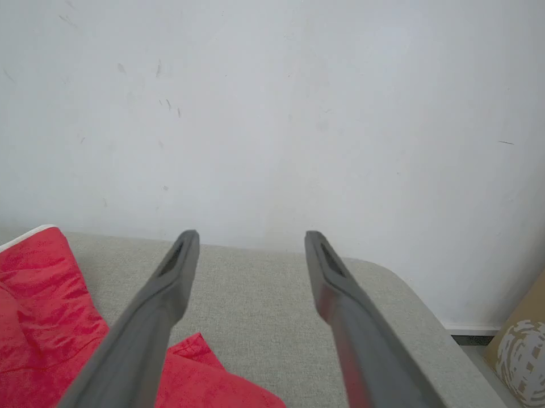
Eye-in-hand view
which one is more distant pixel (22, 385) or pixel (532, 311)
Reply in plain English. Out of pixel (22, 385) and pixel (532, 311), the one further from the camera is pixel (532, 311).
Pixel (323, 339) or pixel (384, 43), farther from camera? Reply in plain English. Looking at pixel (323, 339) and pixel (384, 43), the one further back is pixel (384, 43).
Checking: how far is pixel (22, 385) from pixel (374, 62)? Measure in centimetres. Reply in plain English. As the crow flies, pixel (22, 385) to pixel (374, 62) is 60.0 centimeters.
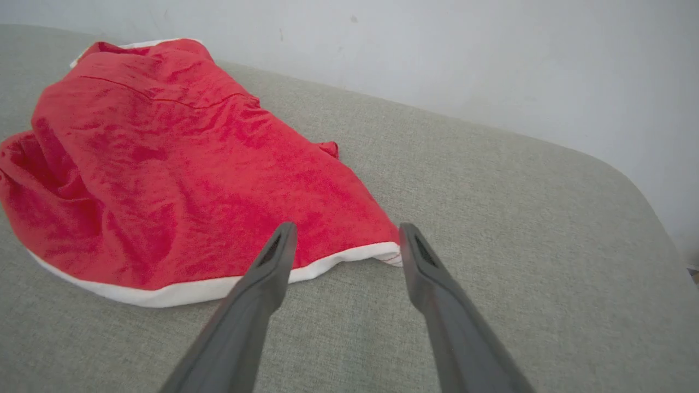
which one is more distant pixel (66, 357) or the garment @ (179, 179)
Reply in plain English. Out of pixel (66, 357) and the garment @ (179, 179), the one further from the camera is the garment @ (179, 179).
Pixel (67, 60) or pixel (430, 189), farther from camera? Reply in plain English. Looking at pixel (67, 60) and pixel (430, 189), the one further back is pixel (67, 60).
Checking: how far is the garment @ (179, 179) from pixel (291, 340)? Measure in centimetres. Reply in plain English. As the crow flies, the garment @ (179, 179) to pixel (291, 340) is 14.6 centimeters.
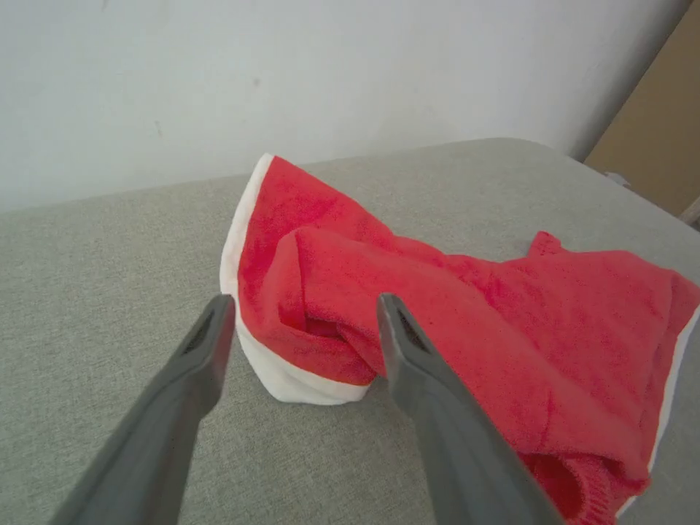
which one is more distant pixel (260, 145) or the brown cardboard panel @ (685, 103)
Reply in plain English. Out of pixel (260, 145) and the brown cardboard panel @ (685, 103), the one further from the camera is the brown cardboard panel @ (685, 103).
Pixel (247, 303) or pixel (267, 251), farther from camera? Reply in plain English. Looking at pixel (247, 303) and pixel (267, 251), the one further back is pixel (267, 251).
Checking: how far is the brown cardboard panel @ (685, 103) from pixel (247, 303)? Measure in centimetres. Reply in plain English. As the crow flies, the brown cardboard panel @ (685, 103) to pixel (247, 303) is 100.4 centimeters.
